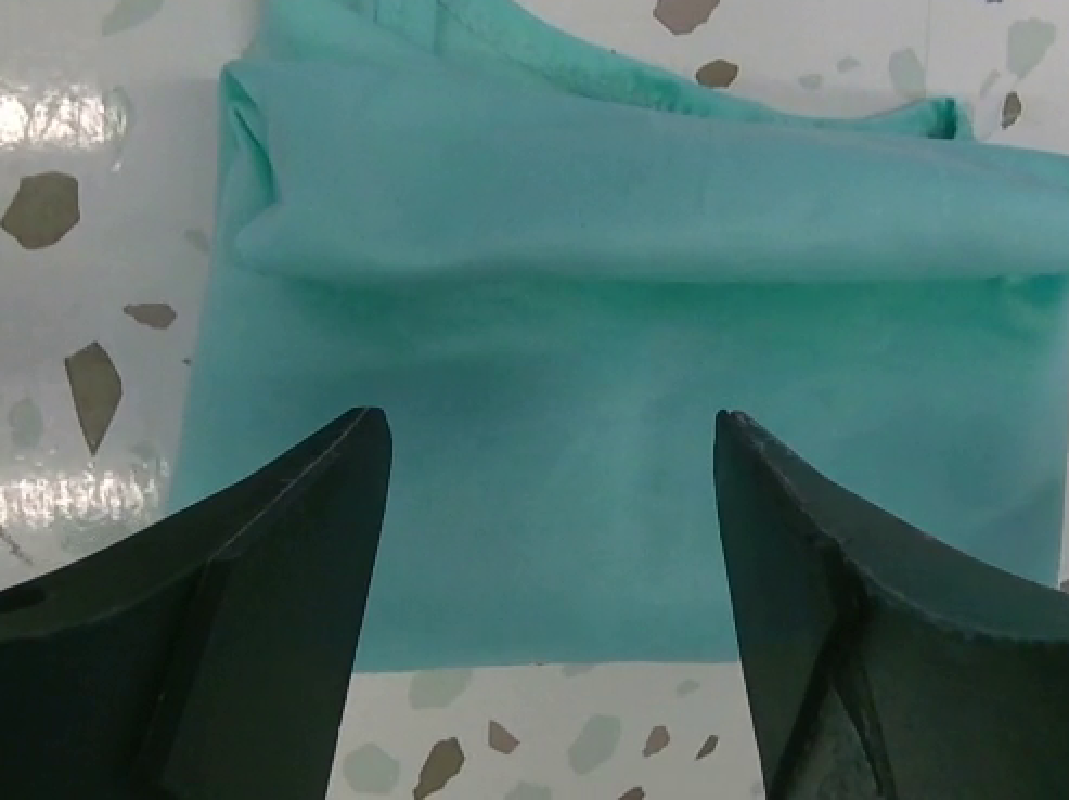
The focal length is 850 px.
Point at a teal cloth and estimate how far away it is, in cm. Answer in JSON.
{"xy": [525, 241], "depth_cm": 16.9}
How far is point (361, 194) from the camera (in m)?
0.162
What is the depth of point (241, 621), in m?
0.085
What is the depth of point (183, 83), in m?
0.199
